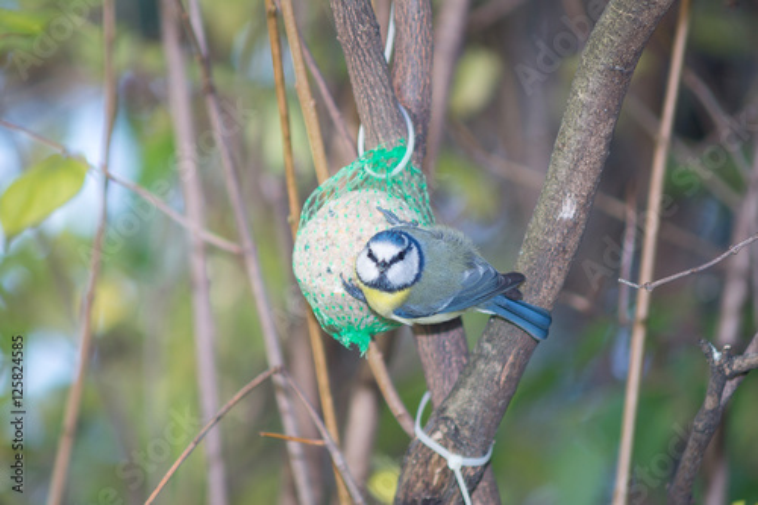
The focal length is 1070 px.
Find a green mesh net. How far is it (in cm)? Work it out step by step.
Position in the image: (349, 234)
Edge pixels: (322, 326), (400, 141)
Span in the image = sqrt((400 - 322)**2 + (326 - 141)**2) = 201 px
True span ~ 8.7 cm
Depth = focal length * true span / span in the image = 1070 * 8.7 / 201 = 46.3 cm
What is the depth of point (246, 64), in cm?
64.5
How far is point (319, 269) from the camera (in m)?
0.46
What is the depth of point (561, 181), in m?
0.41
